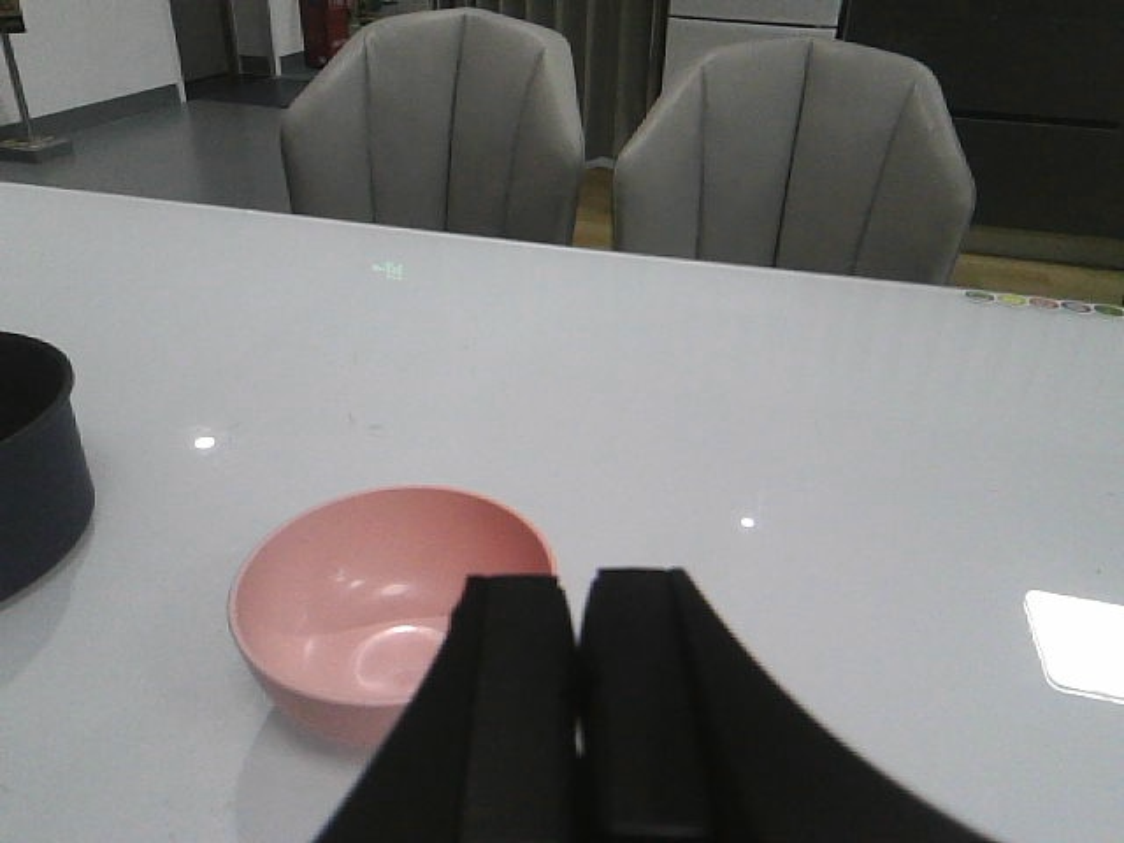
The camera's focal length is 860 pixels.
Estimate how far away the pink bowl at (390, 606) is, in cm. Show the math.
Real size ≈ 12.9 cm
Edges: (268, 693), (473, 496)
Size in pixels = √((473 − 268)² + (693 − 496)²) = 284 px
Distance = focal length × real size / size in pixels = 860 × 12.9 / 284 = 39.1 cm
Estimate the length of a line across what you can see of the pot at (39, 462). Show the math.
Real size ≈ 12.2 cm
Edges: (47, 343), (47, 573)
Size in pixels = 573 − 343 = 230 px
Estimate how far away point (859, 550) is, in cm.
48.3
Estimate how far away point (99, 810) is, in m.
0.33
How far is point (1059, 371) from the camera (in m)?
0.68
